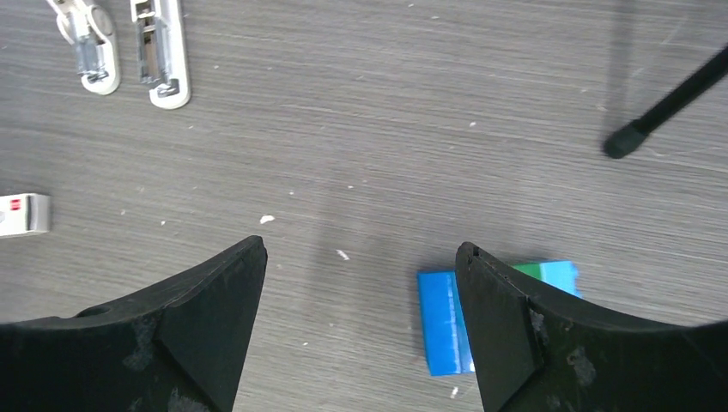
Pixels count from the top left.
fingertip plane to the stubby white stapler at pixel (84, 21):
212 mm
sideways alignment to the stubby white stapler at pixel (84, 21):
218 mm left
